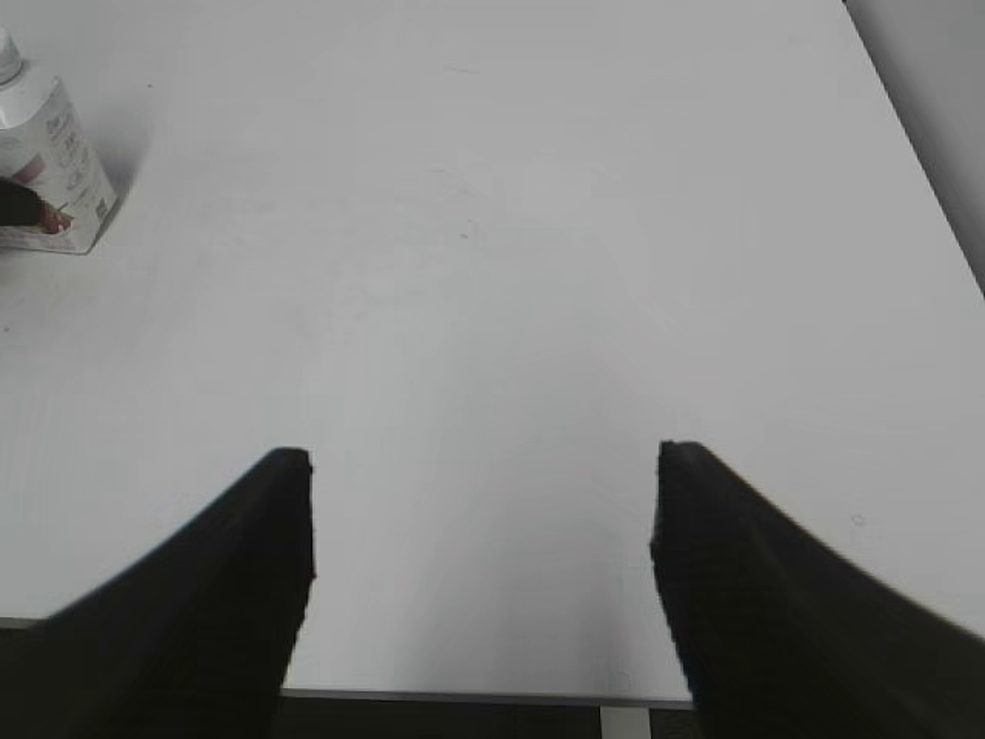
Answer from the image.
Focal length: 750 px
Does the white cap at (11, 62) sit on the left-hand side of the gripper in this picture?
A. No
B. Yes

B

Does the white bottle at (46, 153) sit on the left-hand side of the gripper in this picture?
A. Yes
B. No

A

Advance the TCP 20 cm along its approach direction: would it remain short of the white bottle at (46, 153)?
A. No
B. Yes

B

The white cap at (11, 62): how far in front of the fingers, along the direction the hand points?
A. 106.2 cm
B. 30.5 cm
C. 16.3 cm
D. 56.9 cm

B

